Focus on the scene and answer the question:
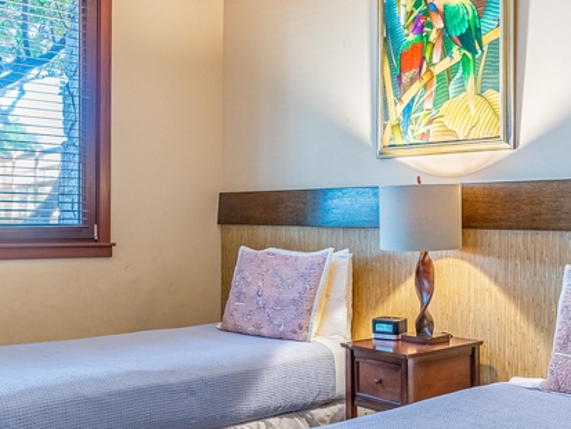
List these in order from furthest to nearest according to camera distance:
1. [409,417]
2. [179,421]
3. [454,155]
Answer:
[454,155] → [179,421] → [409,417]

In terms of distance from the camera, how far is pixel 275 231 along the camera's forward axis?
4.05m

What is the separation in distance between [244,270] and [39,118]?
49.1 inches

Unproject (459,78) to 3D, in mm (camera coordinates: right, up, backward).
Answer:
(698, 540, -3191)

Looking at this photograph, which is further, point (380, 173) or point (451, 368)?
point (380, 173)

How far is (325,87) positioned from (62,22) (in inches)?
52.7

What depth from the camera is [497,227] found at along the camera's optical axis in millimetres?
3023

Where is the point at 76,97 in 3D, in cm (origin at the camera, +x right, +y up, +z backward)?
(-105, 58, -392)

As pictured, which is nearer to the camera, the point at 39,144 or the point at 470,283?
the point at 470,283

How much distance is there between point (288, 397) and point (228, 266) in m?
1.49

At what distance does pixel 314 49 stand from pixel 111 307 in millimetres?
1671

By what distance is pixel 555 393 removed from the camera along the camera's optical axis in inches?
93.6

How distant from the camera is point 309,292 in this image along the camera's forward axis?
3.36 m

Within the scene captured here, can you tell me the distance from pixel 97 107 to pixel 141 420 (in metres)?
1.92

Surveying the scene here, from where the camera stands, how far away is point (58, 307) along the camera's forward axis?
3.80m

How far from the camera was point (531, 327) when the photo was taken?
287cm

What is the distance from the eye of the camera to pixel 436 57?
10.8ft

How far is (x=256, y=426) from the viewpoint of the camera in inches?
114

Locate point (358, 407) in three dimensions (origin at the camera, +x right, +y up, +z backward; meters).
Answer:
(0.29, -0.77, -3.00)

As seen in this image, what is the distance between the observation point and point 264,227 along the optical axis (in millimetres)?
4124

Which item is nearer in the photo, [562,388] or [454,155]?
[562,388]

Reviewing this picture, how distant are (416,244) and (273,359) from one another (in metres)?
0.72

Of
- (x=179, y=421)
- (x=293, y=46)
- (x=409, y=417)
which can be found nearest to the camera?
(x=409, y=417)
